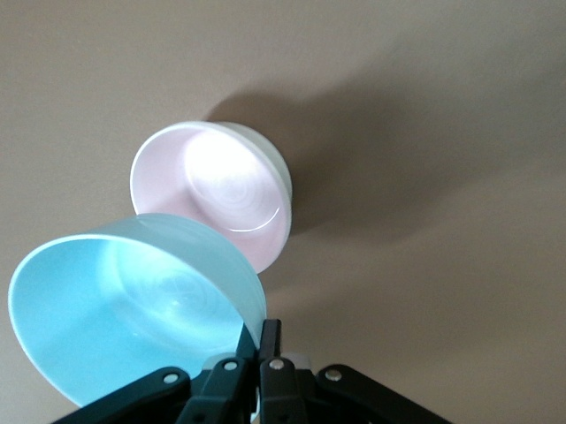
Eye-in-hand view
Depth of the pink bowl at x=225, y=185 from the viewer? 25.5 centimeters.
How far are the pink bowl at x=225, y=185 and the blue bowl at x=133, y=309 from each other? 10.6 centimeters.
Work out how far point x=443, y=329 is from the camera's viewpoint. 28.8 centimeters.
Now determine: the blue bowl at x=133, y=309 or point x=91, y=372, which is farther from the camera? The blue bowl at x=133, y=309.
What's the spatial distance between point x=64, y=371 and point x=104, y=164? 19.4 centimeters.
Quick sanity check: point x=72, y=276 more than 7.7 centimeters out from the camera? Yes.
